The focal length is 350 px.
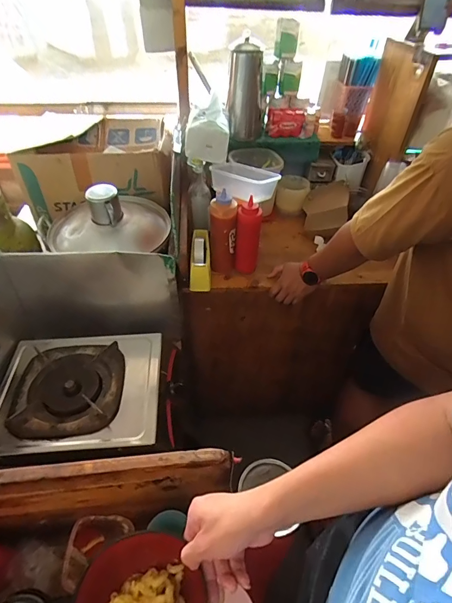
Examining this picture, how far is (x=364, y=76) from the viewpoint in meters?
1.282

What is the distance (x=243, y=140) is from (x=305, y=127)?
0.225 metres

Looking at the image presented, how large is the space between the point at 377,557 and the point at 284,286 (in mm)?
699

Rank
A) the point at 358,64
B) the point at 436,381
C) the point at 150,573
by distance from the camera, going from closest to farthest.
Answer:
the point at 150,573, the point at 436,381, the point at 358,64

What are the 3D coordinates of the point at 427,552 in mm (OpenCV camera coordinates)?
(155, 193, 271)

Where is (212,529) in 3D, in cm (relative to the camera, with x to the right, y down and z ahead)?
(-1.4, 24.3, 37.5)

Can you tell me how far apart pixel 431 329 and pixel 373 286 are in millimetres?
282

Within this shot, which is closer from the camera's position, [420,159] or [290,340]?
[420,159]

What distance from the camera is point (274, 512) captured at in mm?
373

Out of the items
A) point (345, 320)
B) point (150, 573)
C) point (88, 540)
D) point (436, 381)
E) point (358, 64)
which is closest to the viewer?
point (150, 573)

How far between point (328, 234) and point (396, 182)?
0.469 meters

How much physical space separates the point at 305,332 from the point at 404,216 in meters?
0.549

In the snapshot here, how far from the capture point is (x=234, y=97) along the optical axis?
1.142 meters

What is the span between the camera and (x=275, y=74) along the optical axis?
113.2cm

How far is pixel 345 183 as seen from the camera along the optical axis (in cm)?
118.9

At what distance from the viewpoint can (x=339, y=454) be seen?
0.383m

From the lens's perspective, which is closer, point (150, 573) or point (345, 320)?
point (150, 573)

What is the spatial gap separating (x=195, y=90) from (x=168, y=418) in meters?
1.017

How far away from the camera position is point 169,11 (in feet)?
3.353

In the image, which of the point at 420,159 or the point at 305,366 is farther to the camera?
the point at 305,366

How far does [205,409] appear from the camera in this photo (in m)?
1.369

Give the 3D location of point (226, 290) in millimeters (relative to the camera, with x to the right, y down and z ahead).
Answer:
(1, -31, 976)

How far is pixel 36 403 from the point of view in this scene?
72.5 centimetres
